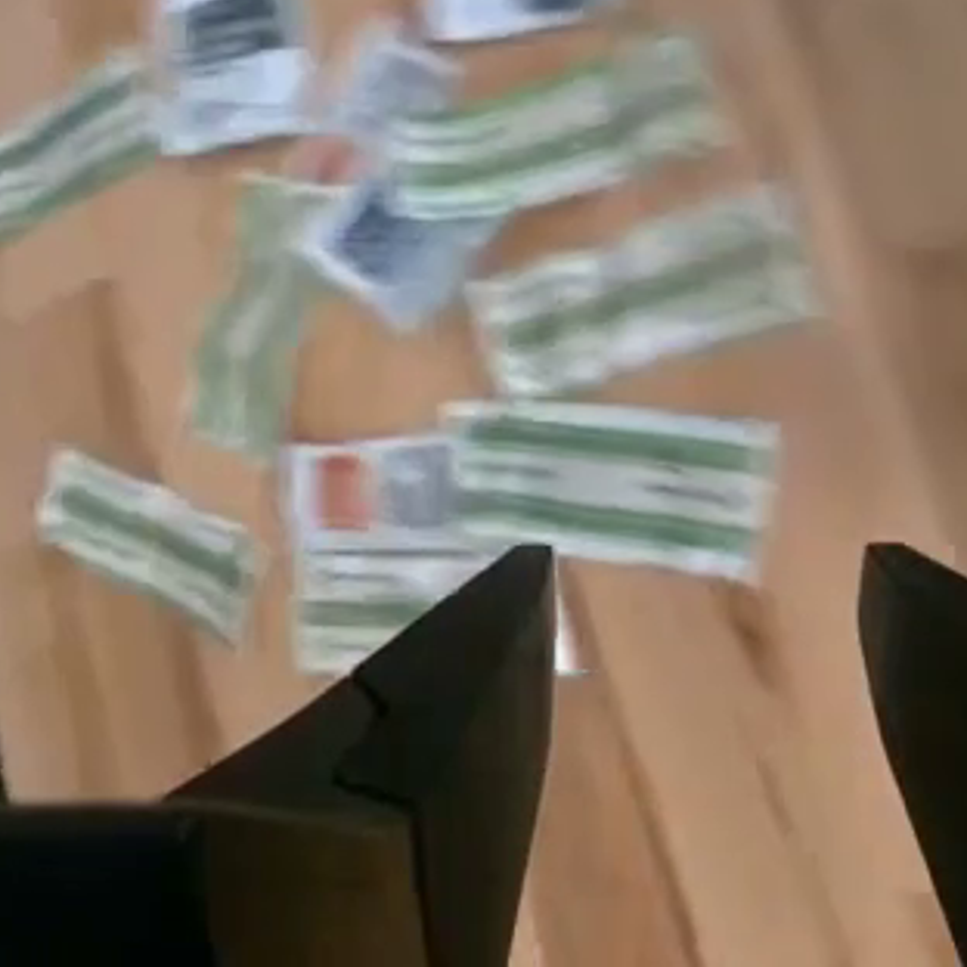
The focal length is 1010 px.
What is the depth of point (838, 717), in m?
0.236
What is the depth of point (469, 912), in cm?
7.1
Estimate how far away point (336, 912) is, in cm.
4.7
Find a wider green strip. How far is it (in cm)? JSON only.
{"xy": [674, 531], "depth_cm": 24.9}
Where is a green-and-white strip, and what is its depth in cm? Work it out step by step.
Pixel: (624, 485)
Edges: (456, 468), (771, 504)
Apparent size = √((771 − 456)² + (504 − 468)²) = 317 px
Real size ≈ 8.4 cm
Depth = focal length × real size / apparent size = 1010 × 8.4 / 317 = 26.8 cm
